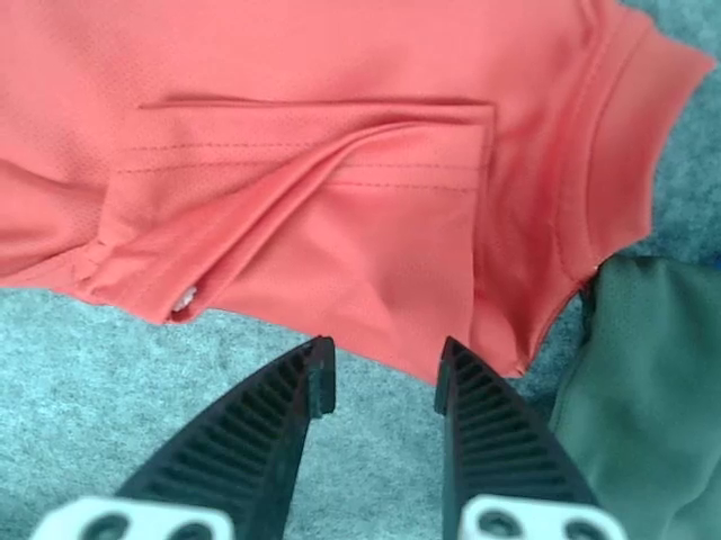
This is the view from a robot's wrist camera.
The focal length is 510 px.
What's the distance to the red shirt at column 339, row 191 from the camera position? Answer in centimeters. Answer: Maybe 17 cm.
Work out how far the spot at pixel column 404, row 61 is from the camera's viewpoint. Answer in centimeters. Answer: I'd estimate 16 cm.
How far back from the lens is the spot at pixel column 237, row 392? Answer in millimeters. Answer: The camera is 105 mm from the spot at pixel column 237, row 392.
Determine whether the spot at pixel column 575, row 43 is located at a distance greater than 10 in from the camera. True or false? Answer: False
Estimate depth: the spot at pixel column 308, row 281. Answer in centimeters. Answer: It's 18 cm away.
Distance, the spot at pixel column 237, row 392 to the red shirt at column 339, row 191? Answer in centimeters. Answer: About 9 cm, straight-line.
